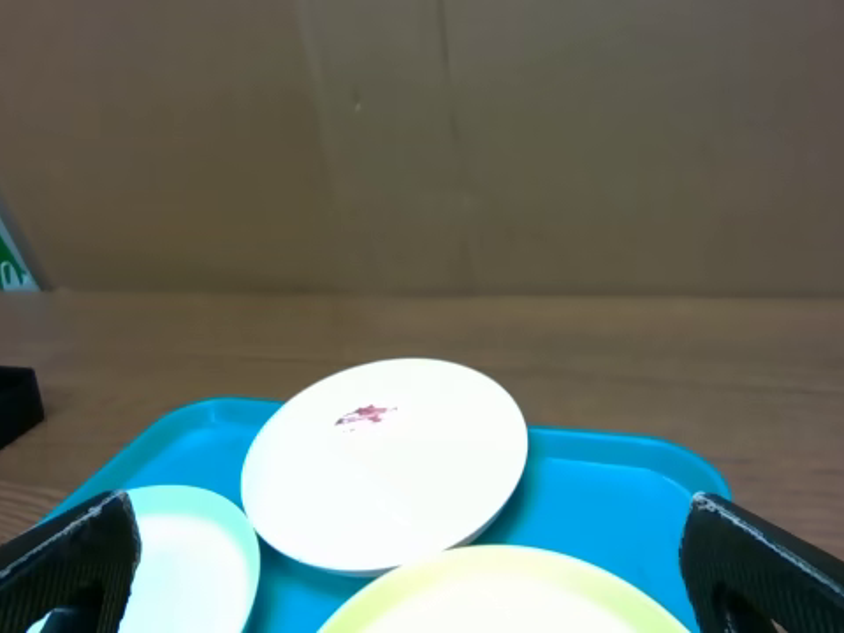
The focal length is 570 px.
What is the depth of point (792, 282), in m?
0.538
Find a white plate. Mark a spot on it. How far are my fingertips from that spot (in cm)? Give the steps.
Where the fingertips would meet: pixel (405, 523), depth: about 9.5 cm
White plate: pixel (384, 461), depth: about 39.6 cm
Forward = object depth - fingertip depth = 39.6 - 9.5 = 30.1 cm
Right of the fingertips: about -1.5 cm
Down from the fingertips: about 6.7 cm
Total distance = sqrt(forward^2 + right^2 + down^2) = sqrt(30.1^2 + (-1.5)^2 + 6.7^2) = 30.9 cm
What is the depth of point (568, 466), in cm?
37.3
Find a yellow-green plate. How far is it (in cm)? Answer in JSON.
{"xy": [509, 595], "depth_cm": 28.0}
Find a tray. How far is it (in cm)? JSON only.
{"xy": [621, 475], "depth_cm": 35.8}
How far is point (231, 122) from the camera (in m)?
0.658
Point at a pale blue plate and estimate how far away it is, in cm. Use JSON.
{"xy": [192, 554], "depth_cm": 34.2}
